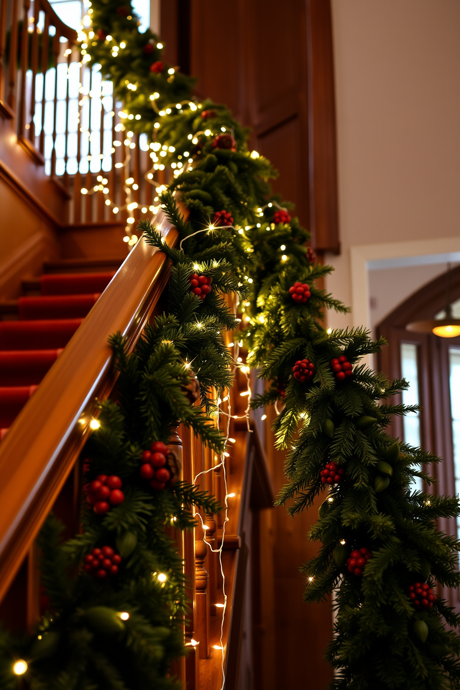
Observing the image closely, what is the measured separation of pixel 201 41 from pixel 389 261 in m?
2.11

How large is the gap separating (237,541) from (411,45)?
380 centimetres

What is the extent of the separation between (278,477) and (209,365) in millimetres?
2557

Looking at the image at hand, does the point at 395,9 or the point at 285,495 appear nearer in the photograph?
the point at 285,495

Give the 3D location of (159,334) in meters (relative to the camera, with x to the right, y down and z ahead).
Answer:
(-0.13, -0.02, 1.13)

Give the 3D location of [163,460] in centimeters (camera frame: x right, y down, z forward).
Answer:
(-10, 18, 94)

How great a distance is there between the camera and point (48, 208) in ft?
11.7

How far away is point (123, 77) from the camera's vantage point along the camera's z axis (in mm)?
2932

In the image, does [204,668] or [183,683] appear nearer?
[183,683]

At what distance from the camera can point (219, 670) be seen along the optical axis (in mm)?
1328

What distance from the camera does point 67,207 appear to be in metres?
3.81

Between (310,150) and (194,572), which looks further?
(310,150)

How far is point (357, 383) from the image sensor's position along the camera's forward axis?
1.52 metres

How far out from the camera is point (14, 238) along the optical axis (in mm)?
3154

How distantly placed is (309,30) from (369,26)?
46 centimetres

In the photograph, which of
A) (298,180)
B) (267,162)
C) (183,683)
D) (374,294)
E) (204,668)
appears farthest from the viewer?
(374,294)

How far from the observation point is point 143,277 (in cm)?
115

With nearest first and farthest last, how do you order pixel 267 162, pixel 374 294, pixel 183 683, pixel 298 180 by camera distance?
pixel 183 683
pixel 267 162
pixel 298 180
pixel 374 294

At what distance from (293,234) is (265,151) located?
6.92 feet

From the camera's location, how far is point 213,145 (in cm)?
196

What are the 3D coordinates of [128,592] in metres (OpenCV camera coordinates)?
(-0.14, 0.34, 0.83)

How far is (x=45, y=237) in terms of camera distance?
346 centimetres

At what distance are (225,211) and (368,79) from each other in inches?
119
